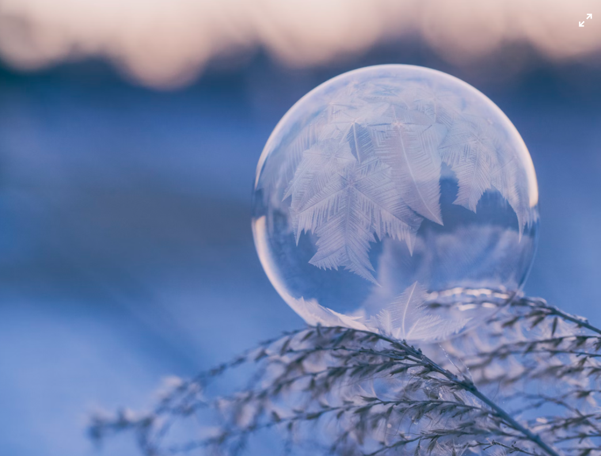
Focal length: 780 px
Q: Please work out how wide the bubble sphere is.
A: 5.0cm
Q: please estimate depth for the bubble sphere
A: 13.2cm
